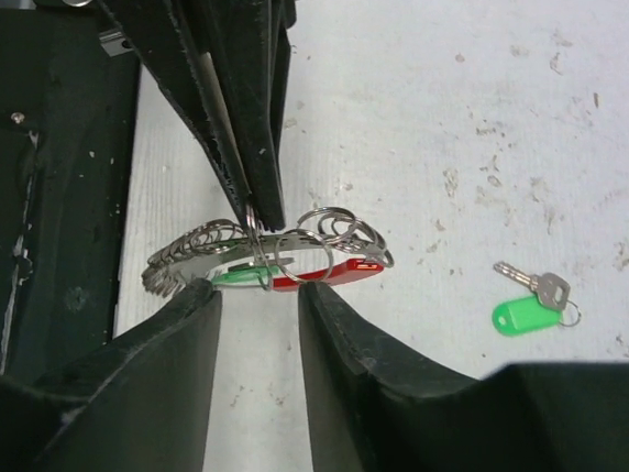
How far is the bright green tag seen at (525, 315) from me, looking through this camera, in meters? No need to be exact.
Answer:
Approximately 0.34 m.
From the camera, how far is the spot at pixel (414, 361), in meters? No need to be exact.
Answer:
The depth is 0.09 m.
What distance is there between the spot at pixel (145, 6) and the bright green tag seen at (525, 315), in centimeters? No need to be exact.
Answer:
Around 31 cm, point to point.
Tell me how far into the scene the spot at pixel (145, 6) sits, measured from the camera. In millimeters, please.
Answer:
It's 122 mm away.
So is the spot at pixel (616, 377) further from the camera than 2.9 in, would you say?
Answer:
no
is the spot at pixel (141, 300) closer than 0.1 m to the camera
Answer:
no
